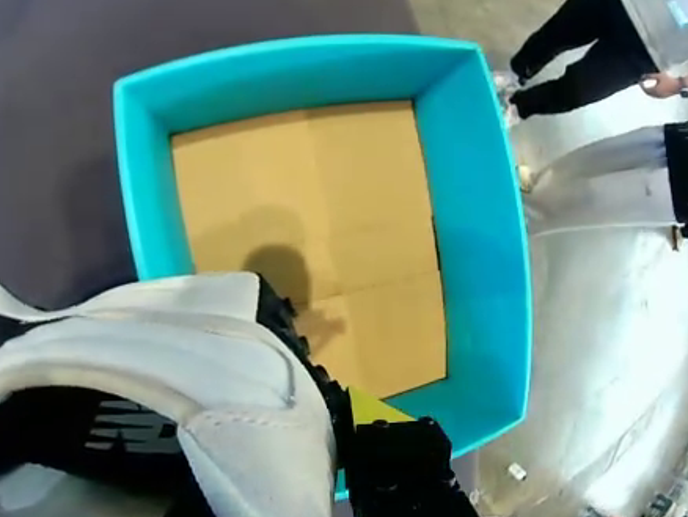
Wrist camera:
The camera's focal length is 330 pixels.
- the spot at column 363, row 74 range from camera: 10.7 in
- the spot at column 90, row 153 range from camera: 11.1 in
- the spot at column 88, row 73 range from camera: 10.5 in
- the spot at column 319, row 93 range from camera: 11.7 in
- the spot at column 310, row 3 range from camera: 12.9 in
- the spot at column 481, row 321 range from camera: 12.9 in
